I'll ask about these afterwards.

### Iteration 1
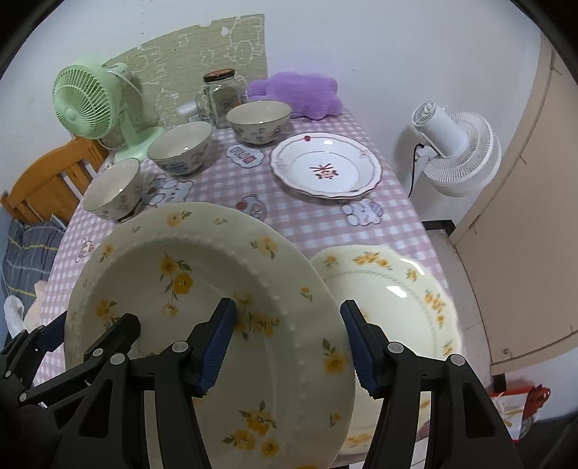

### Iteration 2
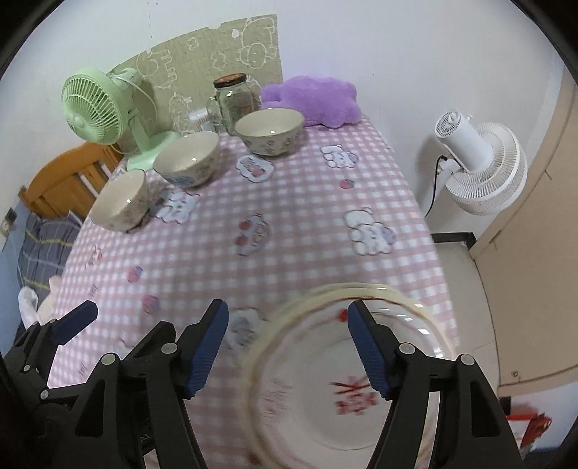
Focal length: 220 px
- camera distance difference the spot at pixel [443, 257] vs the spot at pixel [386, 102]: 549 mm
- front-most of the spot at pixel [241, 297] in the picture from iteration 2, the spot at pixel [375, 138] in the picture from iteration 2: the spot at pixel [241, 297] in the picture from iteration 2
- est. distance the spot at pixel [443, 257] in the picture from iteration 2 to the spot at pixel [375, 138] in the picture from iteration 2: 948 mm
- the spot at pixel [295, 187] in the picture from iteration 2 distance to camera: 343 mm
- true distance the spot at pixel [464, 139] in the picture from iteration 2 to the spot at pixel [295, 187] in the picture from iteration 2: 416 mm
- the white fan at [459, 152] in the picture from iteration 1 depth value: 425 mm
